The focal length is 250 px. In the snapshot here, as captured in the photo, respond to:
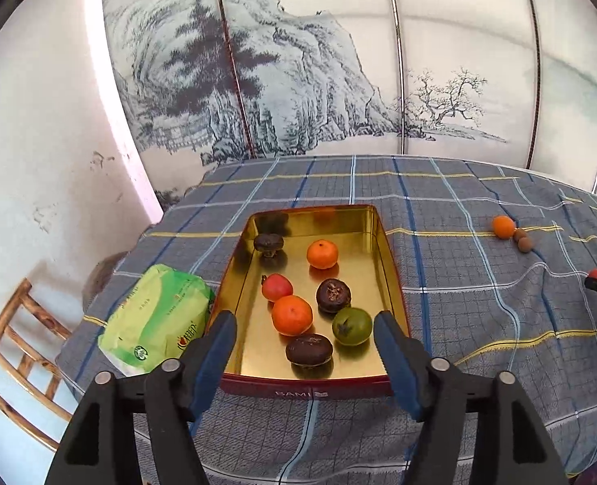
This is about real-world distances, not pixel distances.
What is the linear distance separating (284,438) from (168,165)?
3.188 ft

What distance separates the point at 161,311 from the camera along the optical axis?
222 millimetres

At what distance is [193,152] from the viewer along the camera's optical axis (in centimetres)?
81.6

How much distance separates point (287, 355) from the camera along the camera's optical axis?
0.206m

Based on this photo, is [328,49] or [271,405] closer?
[271,405]

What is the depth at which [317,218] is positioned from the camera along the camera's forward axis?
1.161ft

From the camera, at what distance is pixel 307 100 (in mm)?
669

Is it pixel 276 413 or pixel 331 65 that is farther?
pixel 331 65

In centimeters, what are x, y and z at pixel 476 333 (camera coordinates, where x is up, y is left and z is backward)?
(-9.6, -18.8, -20.4)

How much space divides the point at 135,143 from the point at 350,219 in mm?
933

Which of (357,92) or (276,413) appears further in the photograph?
(357,92)

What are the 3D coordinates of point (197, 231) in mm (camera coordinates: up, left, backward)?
(21, 187, -438)

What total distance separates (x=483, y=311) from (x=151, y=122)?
3.474 feet

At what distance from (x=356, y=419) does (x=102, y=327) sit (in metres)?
0.357

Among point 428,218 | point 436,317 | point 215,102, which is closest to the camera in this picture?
point 436,317

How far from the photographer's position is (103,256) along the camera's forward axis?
76.5 cm

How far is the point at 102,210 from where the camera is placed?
759 millimetres

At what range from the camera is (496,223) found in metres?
0.301

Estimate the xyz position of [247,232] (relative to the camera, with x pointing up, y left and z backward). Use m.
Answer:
(0.013, 0.069, -0.335)

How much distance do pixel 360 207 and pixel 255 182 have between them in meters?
0.312

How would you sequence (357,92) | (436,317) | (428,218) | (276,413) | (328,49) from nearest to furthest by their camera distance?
(276,413) → (436,317) → (428,218) → (328,49) → (357,92)

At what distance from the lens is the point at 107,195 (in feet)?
2.557

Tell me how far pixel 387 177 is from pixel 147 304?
490 mm
